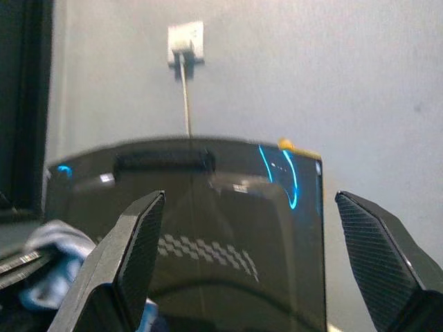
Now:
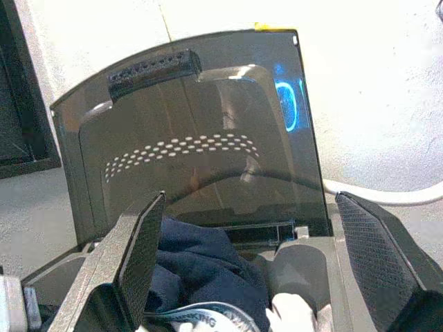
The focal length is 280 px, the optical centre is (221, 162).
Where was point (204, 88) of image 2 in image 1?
[214, 192]
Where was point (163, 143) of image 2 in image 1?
hidden
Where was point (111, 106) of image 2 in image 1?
[111, 184]
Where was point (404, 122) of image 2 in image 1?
hidden
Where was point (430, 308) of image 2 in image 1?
on the gripper
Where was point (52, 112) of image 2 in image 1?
[49, 174]
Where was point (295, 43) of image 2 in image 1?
[318, 173]
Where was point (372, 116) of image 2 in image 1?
hidden
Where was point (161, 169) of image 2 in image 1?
hidden
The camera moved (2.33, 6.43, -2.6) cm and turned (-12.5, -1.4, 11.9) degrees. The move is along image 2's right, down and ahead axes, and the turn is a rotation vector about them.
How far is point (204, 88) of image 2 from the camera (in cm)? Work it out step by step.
Same point in image 1: (214, 192)
Lens distortion: small
Without the rotation = (214, 192) rotated by (12.5, 1.4, -11.9) degrees = (221, 131)
Disparity in y = 131 - 88 = 43 px
Pixels from centre = 131 - 162 = -31 px
Depth = (focal length × move down - pixels from centre × move ahead) / disparity = (280 × 6.43 - (-31) × (-2.6)) / 43 = (1800.4 - 80.6) / 43 = 1719.8 / 43 = 40.0 cm
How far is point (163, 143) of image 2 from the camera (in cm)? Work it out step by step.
Same point in image 1: hidden, so can't triangulate
Depth ≈ 44.6 cm
